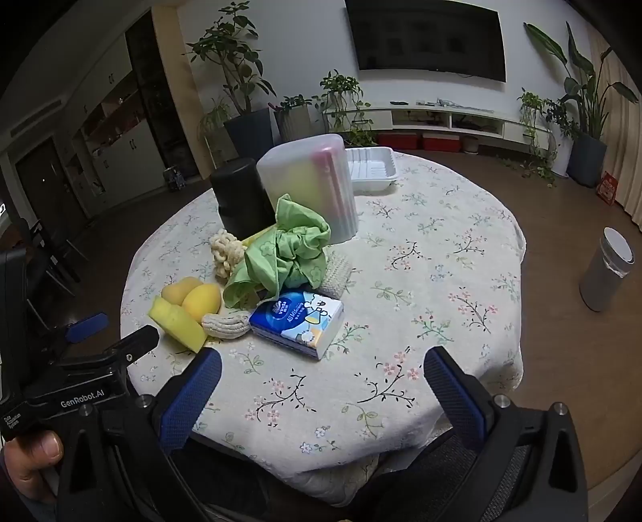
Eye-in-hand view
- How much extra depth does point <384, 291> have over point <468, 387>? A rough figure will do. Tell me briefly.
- Something like 17 cm.
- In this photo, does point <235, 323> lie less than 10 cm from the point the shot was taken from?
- nope
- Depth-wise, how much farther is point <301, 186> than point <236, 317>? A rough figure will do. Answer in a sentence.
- I'd say 4 cm.
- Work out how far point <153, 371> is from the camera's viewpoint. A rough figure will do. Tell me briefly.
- 21 cm.
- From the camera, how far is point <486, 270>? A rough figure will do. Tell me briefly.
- Estimated at 24 cm.
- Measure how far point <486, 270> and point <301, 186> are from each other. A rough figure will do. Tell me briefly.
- About 24 cm apart.
